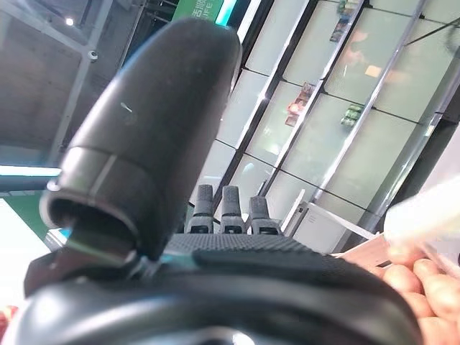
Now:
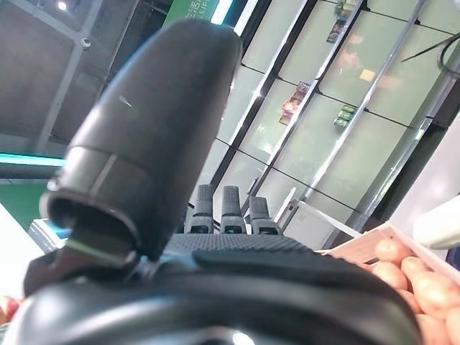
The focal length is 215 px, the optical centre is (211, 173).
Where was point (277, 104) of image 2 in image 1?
[283, 106]
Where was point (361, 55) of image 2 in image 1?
[365, 52]
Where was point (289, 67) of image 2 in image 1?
[293, 68]
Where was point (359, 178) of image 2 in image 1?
[370, 177]
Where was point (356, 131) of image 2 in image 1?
[364, 129]
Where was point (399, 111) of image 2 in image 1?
[407, 108]
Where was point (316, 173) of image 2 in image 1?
[325, 174]
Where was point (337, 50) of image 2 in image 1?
[341, 49]
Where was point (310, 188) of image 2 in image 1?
[320, 189]
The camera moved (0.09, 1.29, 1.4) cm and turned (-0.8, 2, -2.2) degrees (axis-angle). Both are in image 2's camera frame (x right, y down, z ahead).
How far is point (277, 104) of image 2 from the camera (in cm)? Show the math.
In image 1: (283, 106)
Lens distortion: small
With the camera's turn undone = (283, 106) rotated by (0.8, -2, 2.2) degrees = (278, 106)
Disparity in y = 106 - 104 = 2 px, too small to triangulate
Estimated depth ≈ 219.3 cm
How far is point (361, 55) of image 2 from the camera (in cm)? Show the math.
In image 1: (365, 52)
Lens distortion: small
With the camera's turn undone = (365, 52) rotated by (0.8, -2, 2.2) degrees = (359, 57)
Disparity in x = 359 - 361 = -2 px, too small to triangulate
Estimated depth ≈ 192.0 cm
